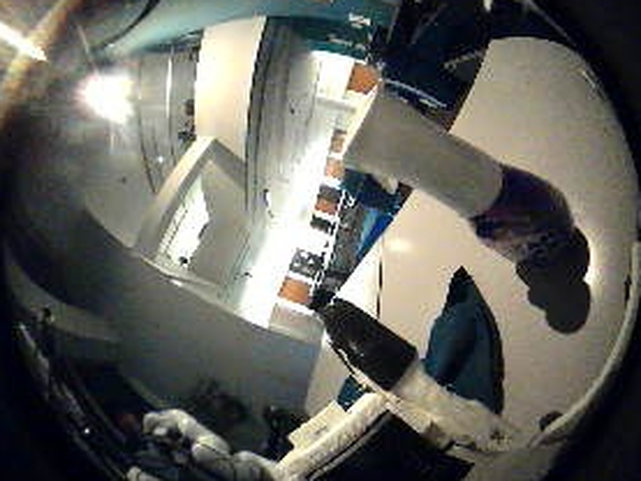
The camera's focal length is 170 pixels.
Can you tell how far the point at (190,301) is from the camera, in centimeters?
About 198.1 centimeters.
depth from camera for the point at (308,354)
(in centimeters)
Estimated at 189.4 centimeters.
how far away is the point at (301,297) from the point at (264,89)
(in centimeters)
Around 540.3 centimeters, point to point.
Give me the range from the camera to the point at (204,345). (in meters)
Approximately 1.787 meters.
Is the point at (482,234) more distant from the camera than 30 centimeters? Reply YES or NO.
NO
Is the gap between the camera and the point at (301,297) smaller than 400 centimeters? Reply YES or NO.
NO
